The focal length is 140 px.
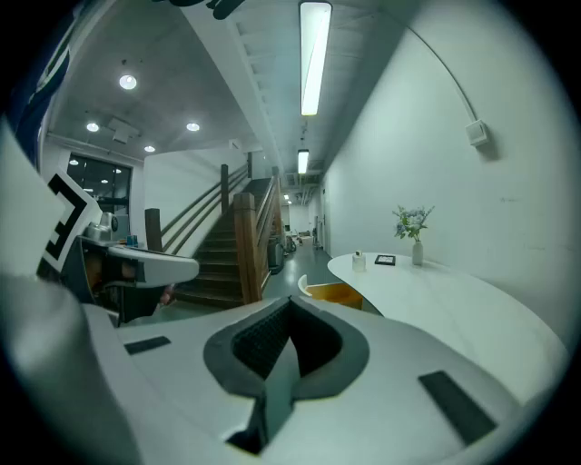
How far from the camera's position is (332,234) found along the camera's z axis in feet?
9.919

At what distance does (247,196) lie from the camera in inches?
45.98

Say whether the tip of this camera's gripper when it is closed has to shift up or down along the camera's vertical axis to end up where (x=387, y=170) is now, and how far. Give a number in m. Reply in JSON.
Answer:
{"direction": "up", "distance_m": 0.549}

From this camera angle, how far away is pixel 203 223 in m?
2.475

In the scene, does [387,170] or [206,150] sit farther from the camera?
[206,150]

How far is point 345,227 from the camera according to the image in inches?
84.21

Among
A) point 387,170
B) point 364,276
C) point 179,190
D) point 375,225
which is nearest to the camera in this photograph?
point 364,276

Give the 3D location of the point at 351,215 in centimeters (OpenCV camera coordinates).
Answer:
(87.0, -21.0, 183.2)

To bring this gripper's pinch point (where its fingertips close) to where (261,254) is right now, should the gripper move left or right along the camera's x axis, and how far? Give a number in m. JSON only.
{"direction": "left", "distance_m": 0.412}

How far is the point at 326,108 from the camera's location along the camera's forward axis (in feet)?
5.055

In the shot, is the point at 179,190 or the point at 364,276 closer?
the point at 364,276

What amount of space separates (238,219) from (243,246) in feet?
0.820

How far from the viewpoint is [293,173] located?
3.848 m

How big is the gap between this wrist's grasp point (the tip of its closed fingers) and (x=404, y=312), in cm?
41.0

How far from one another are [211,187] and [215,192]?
6.53 inches

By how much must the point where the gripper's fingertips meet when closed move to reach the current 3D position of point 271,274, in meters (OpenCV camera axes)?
(-0.334, 0.777, 2.388)

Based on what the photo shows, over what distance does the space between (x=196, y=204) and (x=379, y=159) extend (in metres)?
2.871

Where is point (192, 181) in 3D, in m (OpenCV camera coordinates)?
(-1.825, -0.920, 2.158)

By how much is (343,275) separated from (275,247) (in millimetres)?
1986

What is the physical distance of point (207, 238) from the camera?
2.478 meters

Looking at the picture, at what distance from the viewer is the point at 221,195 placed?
3.178m

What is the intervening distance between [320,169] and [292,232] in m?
2.679

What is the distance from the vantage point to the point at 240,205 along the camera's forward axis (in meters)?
1.174

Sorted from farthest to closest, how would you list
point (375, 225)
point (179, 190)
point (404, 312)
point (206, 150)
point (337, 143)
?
point (206, 150) > point (337, 143) > point (179, 190) > point (375, 225) > point (404, 312)

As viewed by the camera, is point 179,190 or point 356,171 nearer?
point 356,171

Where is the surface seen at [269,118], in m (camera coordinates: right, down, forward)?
(-0.313, -1.681, 1.711)

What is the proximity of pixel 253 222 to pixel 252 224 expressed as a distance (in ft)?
0.113
